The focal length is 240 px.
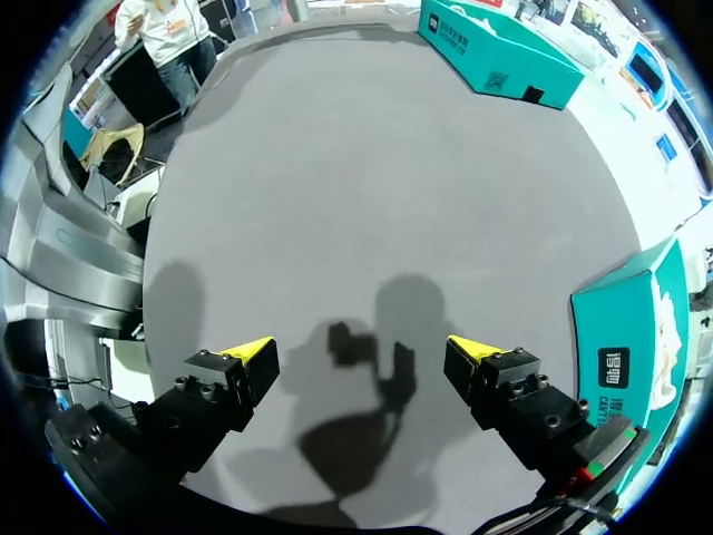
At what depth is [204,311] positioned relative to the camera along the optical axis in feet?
0.787

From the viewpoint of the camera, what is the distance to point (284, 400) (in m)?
0.210

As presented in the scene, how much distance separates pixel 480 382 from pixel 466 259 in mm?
197

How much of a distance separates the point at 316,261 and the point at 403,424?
202mm

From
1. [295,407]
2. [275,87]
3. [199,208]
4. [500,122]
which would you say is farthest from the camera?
[275,87]

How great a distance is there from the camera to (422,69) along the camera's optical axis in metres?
0.366

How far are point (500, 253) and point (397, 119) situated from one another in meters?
0.243

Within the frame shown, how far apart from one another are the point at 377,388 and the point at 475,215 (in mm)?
227

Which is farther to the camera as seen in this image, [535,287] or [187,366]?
[535,287]

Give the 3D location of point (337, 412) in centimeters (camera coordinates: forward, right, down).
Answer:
(20.6, -2.6, 16.3)

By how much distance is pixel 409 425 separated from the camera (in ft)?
0.652

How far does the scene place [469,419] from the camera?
19.5 cm

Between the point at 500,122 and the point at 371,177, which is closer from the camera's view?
the point at 371,177

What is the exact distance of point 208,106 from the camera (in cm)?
36.1

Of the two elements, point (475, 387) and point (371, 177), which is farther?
point (371, 177)

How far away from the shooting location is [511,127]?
0.312m

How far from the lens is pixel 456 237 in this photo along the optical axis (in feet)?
0.840

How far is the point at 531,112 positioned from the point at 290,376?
622 mm

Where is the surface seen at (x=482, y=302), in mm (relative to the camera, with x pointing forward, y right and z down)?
(233, 134, 51)

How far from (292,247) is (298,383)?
0.493 feet

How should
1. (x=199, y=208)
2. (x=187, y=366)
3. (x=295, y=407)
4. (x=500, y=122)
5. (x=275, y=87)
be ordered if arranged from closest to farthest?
(x=187, y=366) → (x=295, y=407) → (x=199, y=208) → (x=500, y=122) → (x=275, y=87)

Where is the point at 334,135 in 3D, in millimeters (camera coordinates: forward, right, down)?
(307, -39, -174)

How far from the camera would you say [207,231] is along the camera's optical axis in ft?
0.888
